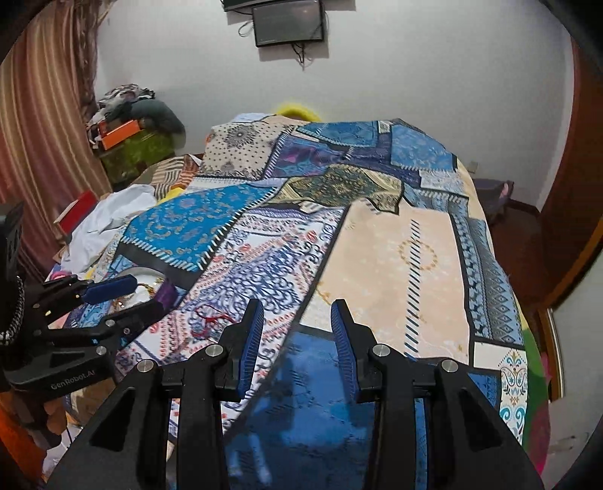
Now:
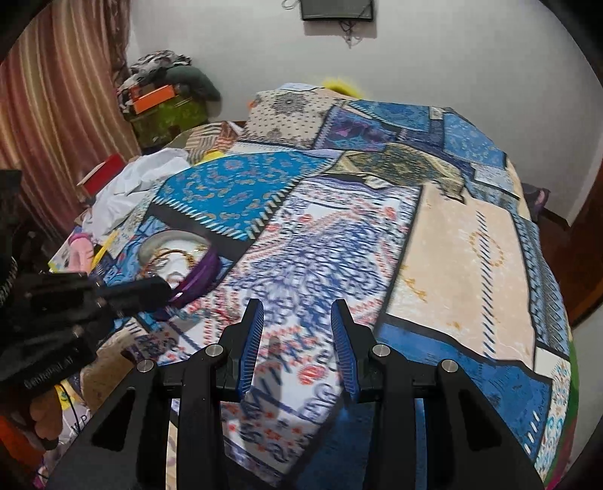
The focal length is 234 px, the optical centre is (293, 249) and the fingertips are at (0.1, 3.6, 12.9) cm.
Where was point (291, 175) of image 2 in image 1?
[236, 208]
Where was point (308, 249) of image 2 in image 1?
[237, 275]
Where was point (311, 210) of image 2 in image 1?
[249, 239]
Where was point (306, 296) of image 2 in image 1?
[234, 314]
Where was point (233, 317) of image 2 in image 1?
[180, 334]
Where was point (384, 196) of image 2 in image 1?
[310, 220]
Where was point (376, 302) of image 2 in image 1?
[291, 315]
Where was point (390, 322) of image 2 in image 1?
[302, 330]
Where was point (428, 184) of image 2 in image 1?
[356, 203]
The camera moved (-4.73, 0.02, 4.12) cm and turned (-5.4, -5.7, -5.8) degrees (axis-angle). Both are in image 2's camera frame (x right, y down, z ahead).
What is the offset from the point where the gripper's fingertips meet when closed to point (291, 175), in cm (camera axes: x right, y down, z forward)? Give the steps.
In image 1: (236, 208)
Lens distortion: too large to triangulate
Estimated depth ≈ 34.7 cm
Right of the camera ≈ -0.3 cm
Down from the camera ≈ -11.4 cm
From the fingertips = (right, down, depth) - fingertips = (-0.3, -11.4, 34.7) - (0.1, 3.6, 12.9) = (-0.4, -15.0, 21.8) cm
Between the fingers? no
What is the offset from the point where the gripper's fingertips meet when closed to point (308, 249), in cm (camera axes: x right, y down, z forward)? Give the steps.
In image 1: (237, 275)
Lens distortion: small
Corrected for the turn = (237, 275) rotated by (5.4, 5.7, 5.8) degrees = (260, 248)
Parallax in x = 260 - 308 = -48 px
Pixels from centre = 260 - 293 = -33 px
Depth = (focal length * move right - pixels from centre * move ahead) / parallax = (234 * (-4.73) - (-33) * 4.12) / (-48) = (-1106.82 - (-135.96)) / (-48) = -970.86 / (-48) = 20.2 cm
Right of the camera = (x - centre x) * depth / focal length = (308 - 293) * 20.2 / 234 = 1.3 cm
Down from the camera = (y - centre y) * depth / focal length = (249 - 249) * 20.2 / 234 = 0.0 cm
From the fingertips = (right, down, depth) - fingertips = (1.3, 0.0, 20.2) - (0.1, 3.6, 12.9) = (1.2, -3.6, 7.3) cm
Between the fingers? no
